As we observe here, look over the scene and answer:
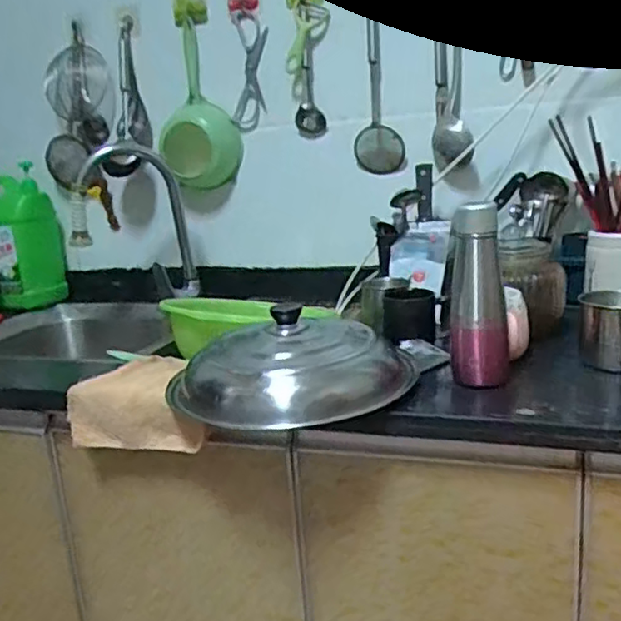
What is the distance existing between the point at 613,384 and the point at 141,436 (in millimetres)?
613

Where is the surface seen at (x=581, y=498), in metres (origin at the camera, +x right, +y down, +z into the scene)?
(0.302, 0.209, 0.710)

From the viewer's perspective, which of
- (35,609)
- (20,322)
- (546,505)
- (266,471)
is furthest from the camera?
(20,322)

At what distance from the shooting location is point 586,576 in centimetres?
73.8

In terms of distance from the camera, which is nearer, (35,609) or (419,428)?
(419,428)

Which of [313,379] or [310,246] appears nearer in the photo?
[313,379]

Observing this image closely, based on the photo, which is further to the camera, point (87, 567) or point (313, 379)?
point (87, 567)

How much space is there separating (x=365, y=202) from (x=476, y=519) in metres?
0.820

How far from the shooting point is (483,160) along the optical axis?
1.167 m

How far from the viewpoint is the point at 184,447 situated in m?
0.835

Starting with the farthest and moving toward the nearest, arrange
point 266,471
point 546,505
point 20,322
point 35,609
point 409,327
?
point 20,322 > point 35,609 > point 409,327 > point 266,471 > point 546,505

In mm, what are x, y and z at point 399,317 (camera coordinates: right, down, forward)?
(134, 11, 955)

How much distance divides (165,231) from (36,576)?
0.794 m

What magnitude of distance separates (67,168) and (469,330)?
1.160 meters

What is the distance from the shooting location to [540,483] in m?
0.724

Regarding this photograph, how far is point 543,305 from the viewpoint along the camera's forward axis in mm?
911

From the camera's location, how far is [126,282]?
1586 millimetres

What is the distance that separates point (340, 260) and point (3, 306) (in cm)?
76.2

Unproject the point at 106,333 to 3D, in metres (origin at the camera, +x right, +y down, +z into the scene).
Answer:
(-0.475, 0.053, 1.479)

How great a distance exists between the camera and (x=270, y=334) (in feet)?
2.717

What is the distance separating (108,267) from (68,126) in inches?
13.33

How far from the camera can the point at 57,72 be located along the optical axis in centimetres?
140.1

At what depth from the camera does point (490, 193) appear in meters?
1.156
